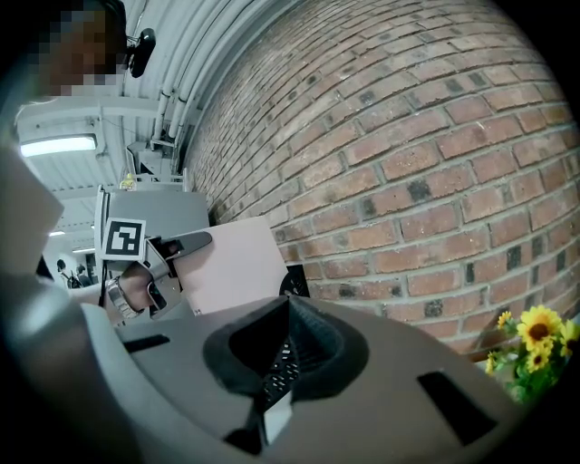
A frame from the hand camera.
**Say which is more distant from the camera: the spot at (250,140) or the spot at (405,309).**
spot at (250,140)

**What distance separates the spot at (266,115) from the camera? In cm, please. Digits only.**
41.4

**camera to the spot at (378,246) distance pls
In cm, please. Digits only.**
24.7

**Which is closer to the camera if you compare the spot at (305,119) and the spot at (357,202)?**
spot at (357,202)

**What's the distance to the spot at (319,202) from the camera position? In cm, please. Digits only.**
32.5

